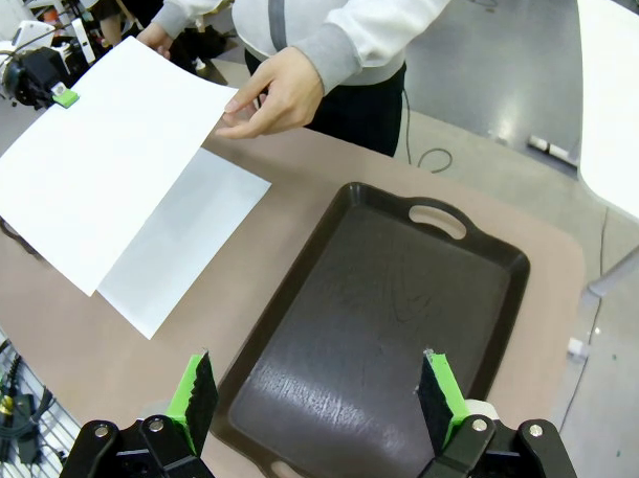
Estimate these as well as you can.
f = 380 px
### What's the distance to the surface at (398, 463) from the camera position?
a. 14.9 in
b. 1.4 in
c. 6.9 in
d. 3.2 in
a.

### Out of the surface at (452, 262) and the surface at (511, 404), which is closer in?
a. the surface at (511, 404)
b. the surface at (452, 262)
a.

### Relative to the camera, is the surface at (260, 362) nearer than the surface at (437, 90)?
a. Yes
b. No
a.

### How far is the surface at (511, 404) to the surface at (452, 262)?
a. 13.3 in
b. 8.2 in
b.

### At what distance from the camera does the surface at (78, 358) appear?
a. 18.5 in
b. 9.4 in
a.

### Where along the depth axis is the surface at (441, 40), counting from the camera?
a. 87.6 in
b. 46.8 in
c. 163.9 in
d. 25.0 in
a.

